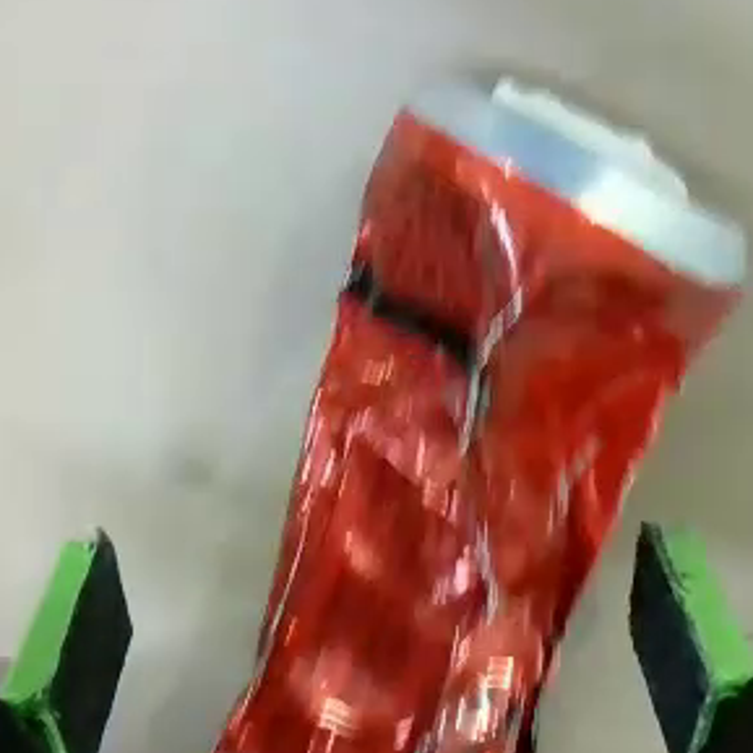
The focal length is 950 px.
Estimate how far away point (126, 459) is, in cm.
17.2
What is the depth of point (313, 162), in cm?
15.2
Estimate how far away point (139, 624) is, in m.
0.183
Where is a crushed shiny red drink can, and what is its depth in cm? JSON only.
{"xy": [470, 478], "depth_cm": 11.9}
